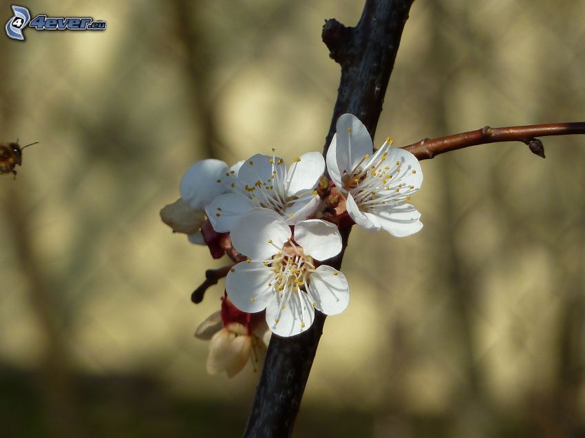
is the white blossom at (286, 270) thinner than 2 inches across
(A) No
(B) Yes
Answer: (B)
Does the cluster of white flowers at (297, 219) fit in 1 inch of space side to side?
(A) No
(B) Yes
Answer: (A)
What's your best estimate of how long the white flower petal at (354, 146) is?
Answer: 0.5 inches
What distance separates the branch knot at (338, 40) from the camera?
(A) 28.3 inches
(B) 17.9 inches
(C) 11.3 inches
(D) 7.2 inches
Answer: (D)
